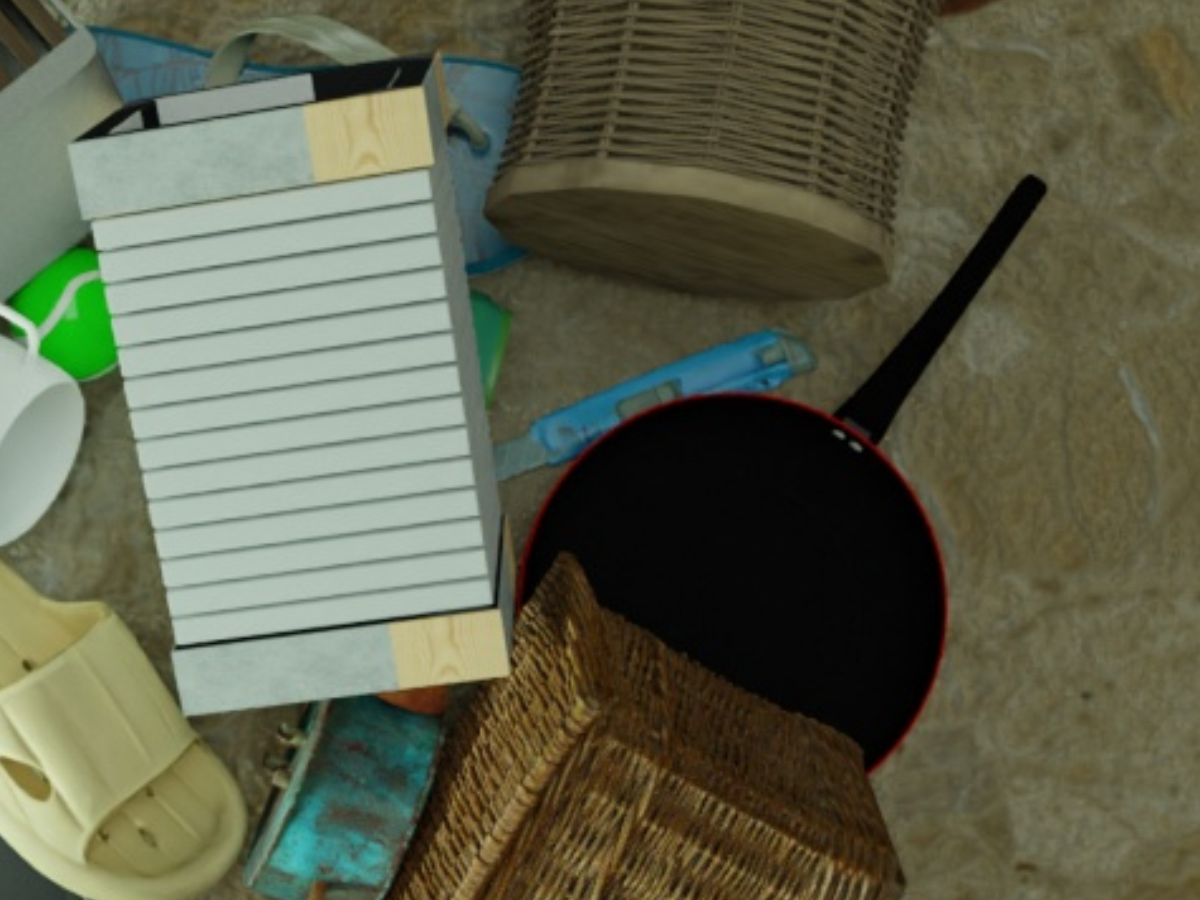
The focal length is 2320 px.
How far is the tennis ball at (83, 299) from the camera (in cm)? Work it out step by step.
Opposite edges: (45, 266), (112, 372)
True size across the view ≈ 6.1 cm
Size in pixels = sqrt((112 - 45)^2 + (372 - 266)^2) = 125 px
Depth = focal length * true size / size in pixels = 2320 * 6.1 / 125 = 113.2 cm
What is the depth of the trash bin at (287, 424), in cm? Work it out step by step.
Opposite edges: (254, 80), (338, 698)
True size across the view ≈ 27.3 cm
Size in pixels = sqrt((338 - 254)^2 + (698 - 80)^2) = 624 px
Depth = focal length * true size / size in pixels = 2320 * 27.3 / 624 = 101.5 cm
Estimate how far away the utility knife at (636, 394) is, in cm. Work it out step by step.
Opposite edges: (495, 456), (805, 346)
True size across the view ≈ 16.5 cm
Size in pixels = sqrt((805 - 495)^2 + (456 - 346)^2) = 329 px
Depth = focal length * true size / size in pixels = 2320 * 16.5 / 329 = 116.4 cm
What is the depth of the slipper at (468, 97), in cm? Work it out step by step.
Opposite edges: (96, 46), (519, 83)
True size across the view ≈ 20.9 cm
Size in pixels = sqrt((519 - 96)^2 + (83 - 46)^2) = 425 px
Depth = focal length * true size / size in pixels = 2320 * 20.9 / 425 = 114.1 cm
